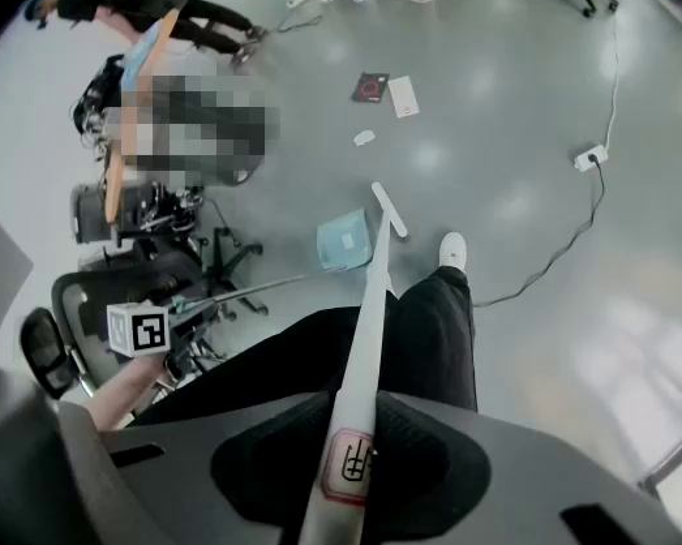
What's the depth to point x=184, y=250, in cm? 79.2 cm.
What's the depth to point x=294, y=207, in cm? 103.2 cm.
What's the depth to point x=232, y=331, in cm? 151.7 cm.
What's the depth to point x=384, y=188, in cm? 80.9 cm.
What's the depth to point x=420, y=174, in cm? 73.1 cm.
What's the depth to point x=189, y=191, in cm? 140.5 cm.
